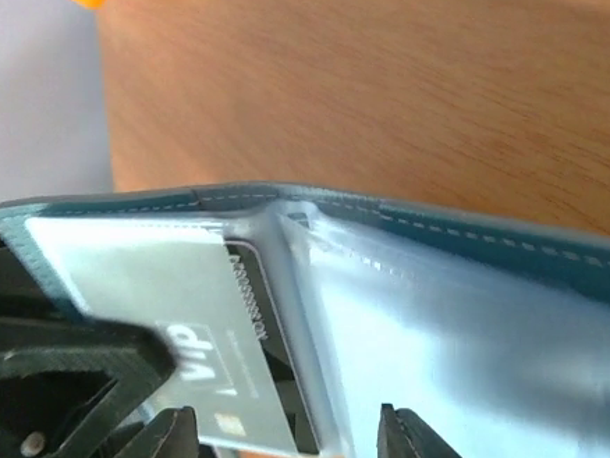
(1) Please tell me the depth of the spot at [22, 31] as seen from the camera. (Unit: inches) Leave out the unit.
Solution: 20.5
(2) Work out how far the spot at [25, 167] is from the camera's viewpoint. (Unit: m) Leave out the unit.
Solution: 0.583
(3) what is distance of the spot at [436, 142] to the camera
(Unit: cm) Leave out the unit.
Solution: 14.7
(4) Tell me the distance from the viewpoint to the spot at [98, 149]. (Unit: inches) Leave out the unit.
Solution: 24.3
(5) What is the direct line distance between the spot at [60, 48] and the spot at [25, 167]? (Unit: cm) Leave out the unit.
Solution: 13.5
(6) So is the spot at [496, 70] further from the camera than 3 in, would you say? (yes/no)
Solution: yes
